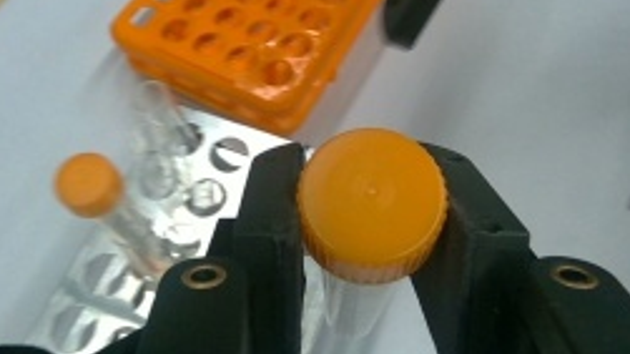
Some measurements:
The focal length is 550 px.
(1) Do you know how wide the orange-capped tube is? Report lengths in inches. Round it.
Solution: 1
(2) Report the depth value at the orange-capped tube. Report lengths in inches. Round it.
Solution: 3
